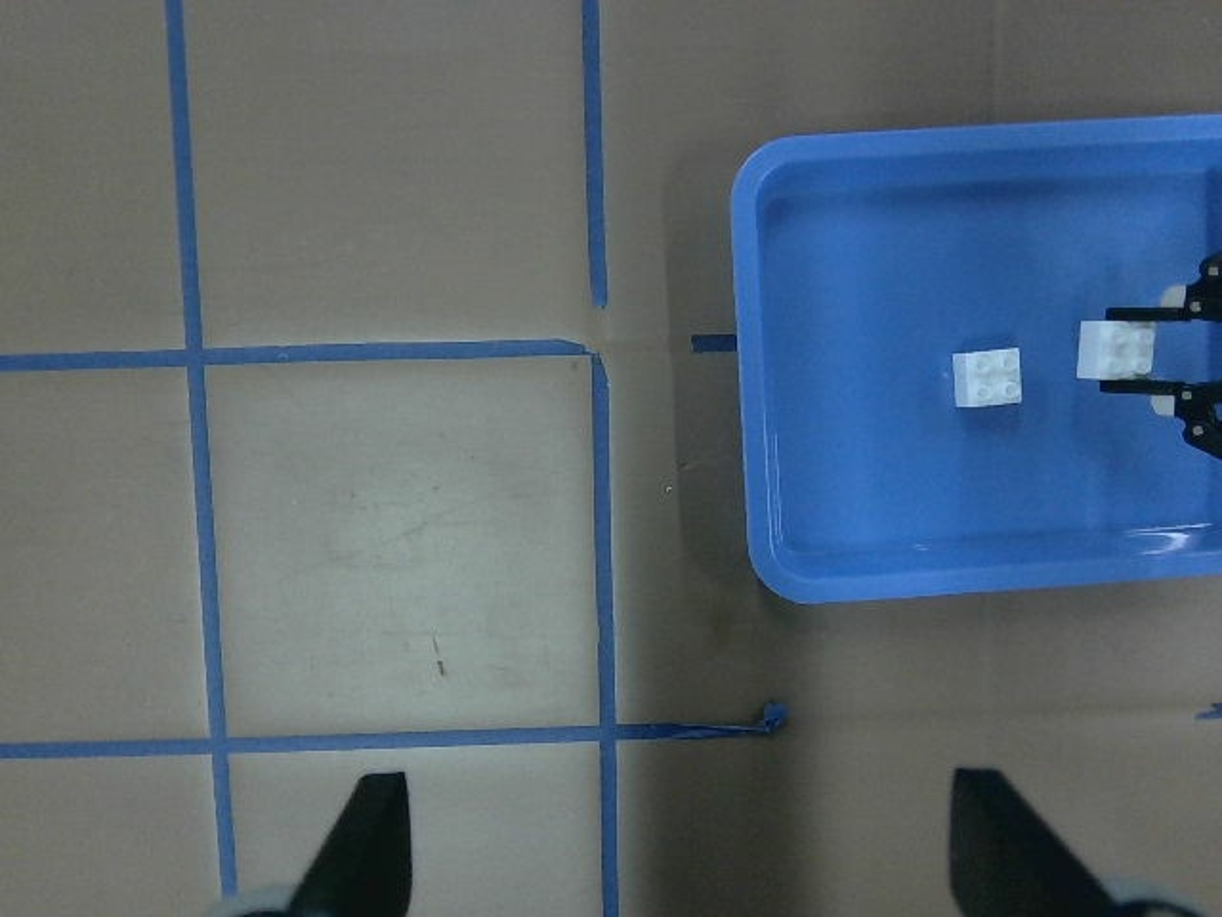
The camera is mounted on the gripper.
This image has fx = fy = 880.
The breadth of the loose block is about 3.8 centimetres.
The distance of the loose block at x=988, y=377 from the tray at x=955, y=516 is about 8.8 centimetres.
